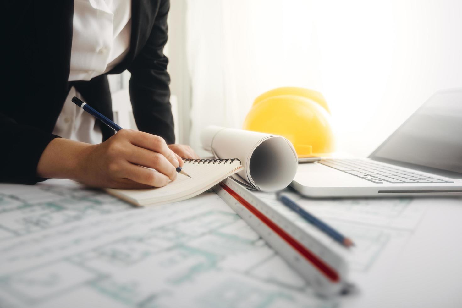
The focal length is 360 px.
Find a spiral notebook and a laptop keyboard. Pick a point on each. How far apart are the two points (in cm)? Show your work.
Spiral notebook: at (183, 182), depth ≈ 43.5 cm
Laptop keyboard: at (379, 172), depth ≈ 50.1 cm
Gap across the image ≈ 26.6 cm
Depth gap = 50.1 − 43.5 = 6.6 cm
Straight-line distance = √(gap across the image² + depth gap²) = √(26.6² + 6.6²) = 27.4 cm
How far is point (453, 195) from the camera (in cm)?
43.1
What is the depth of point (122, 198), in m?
0.397
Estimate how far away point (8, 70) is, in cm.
52.6
